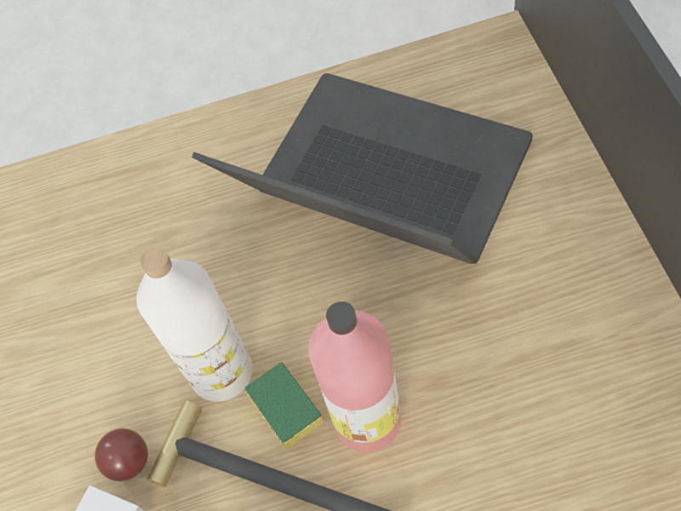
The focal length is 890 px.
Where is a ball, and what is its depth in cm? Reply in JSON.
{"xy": [121, 455], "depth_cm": 110.3}
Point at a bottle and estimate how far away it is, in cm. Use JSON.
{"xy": [193, 325], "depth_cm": 100.2}
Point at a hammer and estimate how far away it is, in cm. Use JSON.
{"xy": [242, 467], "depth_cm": 111.6}
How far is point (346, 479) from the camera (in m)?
1.120
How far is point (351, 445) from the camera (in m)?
1.126
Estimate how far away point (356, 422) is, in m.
1.037
